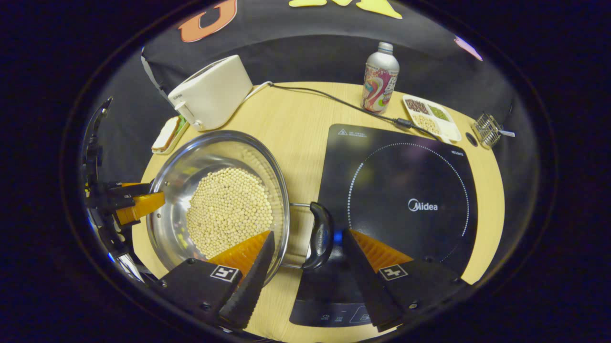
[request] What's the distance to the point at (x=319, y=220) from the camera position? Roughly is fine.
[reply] 0.15 meters
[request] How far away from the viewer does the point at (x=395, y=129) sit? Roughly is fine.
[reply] 0.28 meters
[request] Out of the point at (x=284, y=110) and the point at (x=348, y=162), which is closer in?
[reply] the point at (x=348, y=162)
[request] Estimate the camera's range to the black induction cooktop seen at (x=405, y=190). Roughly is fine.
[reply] 0.17 meters
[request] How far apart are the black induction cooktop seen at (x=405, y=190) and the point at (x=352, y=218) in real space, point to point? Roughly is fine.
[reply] 0.08 meters
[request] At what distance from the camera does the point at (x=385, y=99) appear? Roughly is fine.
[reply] 0.26 meters
